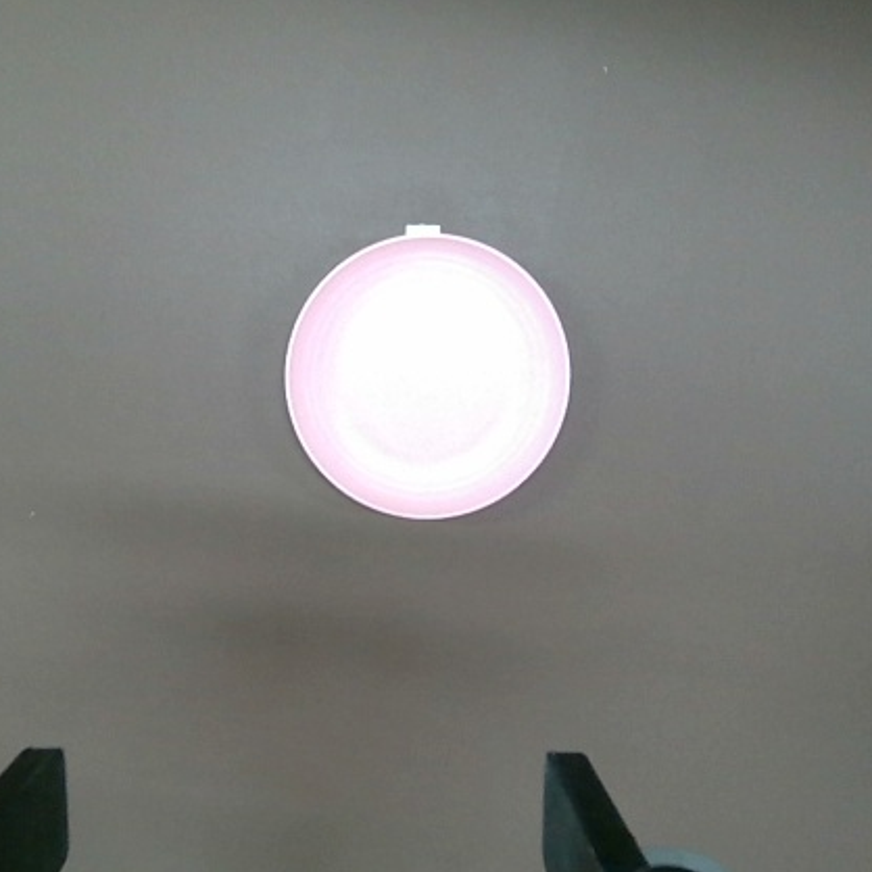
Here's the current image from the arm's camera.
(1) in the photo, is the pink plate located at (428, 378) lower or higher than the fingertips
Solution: higher
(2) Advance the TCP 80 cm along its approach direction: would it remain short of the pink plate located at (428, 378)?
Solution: no
